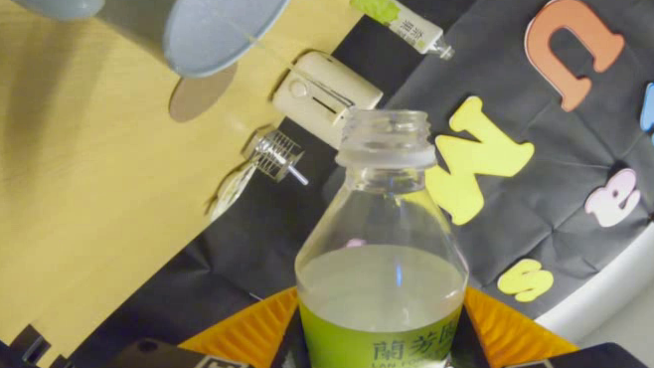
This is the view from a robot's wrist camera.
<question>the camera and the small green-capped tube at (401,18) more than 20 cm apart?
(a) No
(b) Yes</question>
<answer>b</answer>
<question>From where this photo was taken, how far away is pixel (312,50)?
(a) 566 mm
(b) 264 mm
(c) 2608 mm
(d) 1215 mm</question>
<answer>a</answer>
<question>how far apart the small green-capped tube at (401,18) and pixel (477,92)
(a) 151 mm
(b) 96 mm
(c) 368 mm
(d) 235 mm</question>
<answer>c</answer>
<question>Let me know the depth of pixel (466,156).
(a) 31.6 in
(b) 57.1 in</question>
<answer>a</answer>
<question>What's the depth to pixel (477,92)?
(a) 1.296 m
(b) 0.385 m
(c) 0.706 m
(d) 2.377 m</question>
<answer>c</answer>
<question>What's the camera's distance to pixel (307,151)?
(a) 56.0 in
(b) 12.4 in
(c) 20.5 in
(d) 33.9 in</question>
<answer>d</answer>
